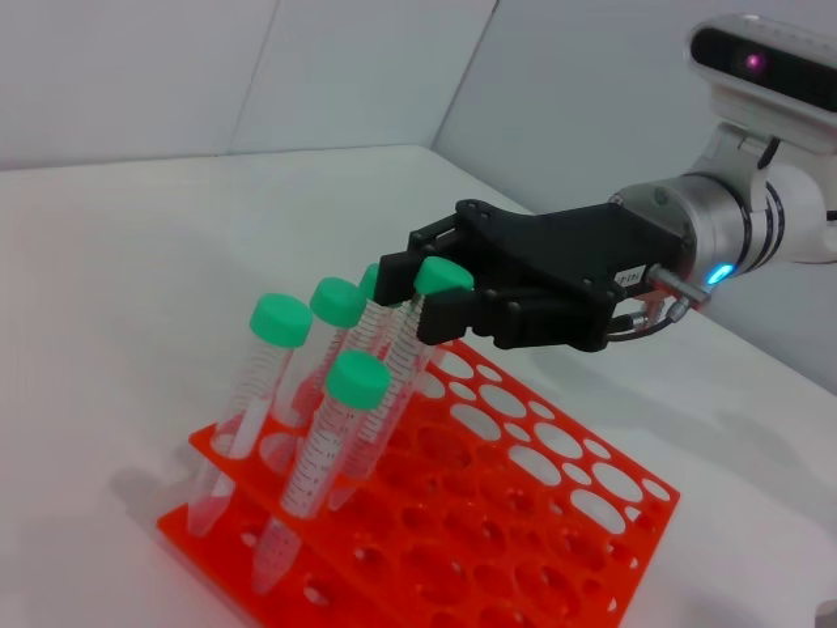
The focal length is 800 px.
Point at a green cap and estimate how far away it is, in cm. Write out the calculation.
Location: (358, 376)
Edge pixels: (332, 366), (384, 393)
Apparent size = sqrt((384 - 332)**2 + (393 - 366)**2) = 59 px
Real size ~ 2.0 cm
Depth = focal length * real size / apparent size = 800 * 2.0 / 59 = 27.1 cm
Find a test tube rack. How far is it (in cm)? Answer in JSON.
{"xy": [454, 539], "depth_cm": 32.7}
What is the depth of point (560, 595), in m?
0.339
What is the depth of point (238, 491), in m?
0.337
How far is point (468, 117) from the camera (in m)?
1.030
